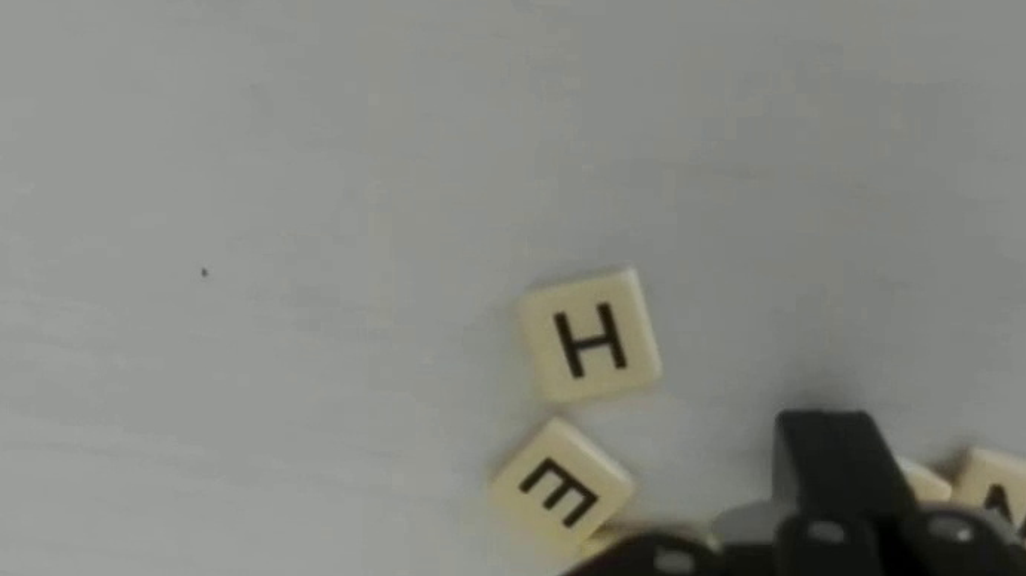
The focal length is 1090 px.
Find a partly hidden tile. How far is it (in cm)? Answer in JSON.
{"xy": [560, 486], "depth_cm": 18.1}
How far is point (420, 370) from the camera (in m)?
0.177
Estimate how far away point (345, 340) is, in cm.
17.7
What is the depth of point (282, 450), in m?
0.186
